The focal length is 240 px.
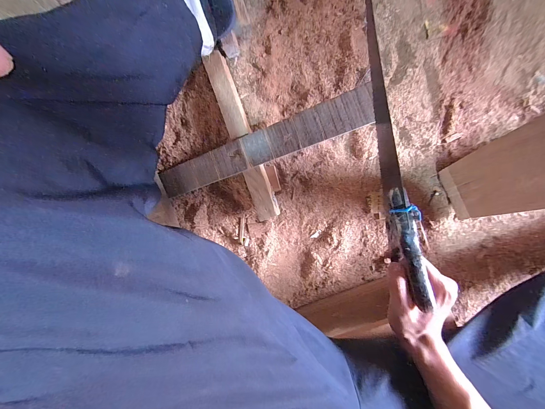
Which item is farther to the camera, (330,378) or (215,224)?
(215,224)

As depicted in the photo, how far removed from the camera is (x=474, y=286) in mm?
508

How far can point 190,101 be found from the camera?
1.680 feet

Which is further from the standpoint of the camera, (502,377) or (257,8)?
(257,8)

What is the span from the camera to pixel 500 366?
1.064 ft

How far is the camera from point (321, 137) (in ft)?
1.384

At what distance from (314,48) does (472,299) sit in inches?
24.35

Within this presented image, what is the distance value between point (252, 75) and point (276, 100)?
2.71 inches

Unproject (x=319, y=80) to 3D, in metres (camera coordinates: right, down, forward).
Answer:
(0.096, -0.257, 0.493)

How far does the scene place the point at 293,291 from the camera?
1.813 feet

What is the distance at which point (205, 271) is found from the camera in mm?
214

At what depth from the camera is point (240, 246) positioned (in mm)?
557

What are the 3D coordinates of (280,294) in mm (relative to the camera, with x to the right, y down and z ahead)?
(17, 210, 557)

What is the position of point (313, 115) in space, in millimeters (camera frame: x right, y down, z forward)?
(72, -157, 420)

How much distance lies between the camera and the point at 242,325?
8.79 inches

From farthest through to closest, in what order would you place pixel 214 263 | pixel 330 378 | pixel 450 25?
pixel 450 25
pixel 330 378
pixel 214 263

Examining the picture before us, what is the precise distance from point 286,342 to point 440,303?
0.178 metres

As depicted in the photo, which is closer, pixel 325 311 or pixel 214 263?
pixel 214 263

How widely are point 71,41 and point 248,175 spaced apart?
1.024 ft

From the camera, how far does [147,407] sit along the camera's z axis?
0.174 meters

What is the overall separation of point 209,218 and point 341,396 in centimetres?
40.2

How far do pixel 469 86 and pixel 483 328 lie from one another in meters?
0.437

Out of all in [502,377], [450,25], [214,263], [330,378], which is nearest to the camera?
[214,263]
